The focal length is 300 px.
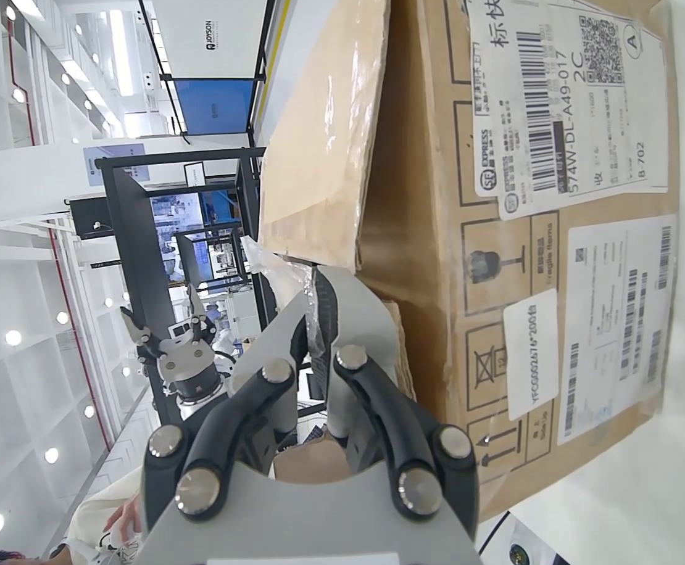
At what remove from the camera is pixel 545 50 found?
0.103 meters

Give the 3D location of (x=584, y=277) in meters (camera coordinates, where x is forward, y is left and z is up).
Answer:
(0.129, -0.102, 0.001)

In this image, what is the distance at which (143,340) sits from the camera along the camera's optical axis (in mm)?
371

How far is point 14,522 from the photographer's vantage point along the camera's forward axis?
252.8cm

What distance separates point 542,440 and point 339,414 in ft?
0.355

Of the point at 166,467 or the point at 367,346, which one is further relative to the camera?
the point at 367,346

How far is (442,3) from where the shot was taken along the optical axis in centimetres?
8.7

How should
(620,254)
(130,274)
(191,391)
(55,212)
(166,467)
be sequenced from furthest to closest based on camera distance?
(55,212) > (130,274) > (191,391) > (620,254) > (166,467)

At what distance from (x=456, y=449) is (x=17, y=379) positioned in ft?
16.358

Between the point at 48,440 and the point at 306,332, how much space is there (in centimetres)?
519.5

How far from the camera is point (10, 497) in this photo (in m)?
2.579

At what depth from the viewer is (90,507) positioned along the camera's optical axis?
714 mm

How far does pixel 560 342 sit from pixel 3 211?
4389mm

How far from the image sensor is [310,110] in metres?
0.159

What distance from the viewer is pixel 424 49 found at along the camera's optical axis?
8.8cm

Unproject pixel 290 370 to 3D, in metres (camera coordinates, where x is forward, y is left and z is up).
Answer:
(0.084, 0.015, -0.026)

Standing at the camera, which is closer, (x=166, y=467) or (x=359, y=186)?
(x=166, y=467)

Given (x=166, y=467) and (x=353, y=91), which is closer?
(x=166, y=467)

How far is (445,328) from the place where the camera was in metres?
0.108

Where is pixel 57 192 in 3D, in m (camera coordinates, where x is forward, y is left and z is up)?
(2.738, 2.948, 0.915)

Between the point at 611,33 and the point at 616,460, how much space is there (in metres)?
0.262

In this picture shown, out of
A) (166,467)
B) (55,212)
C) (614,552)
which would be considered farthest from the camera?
(55,212)

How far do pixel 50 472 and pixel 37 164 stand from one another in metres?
3.569
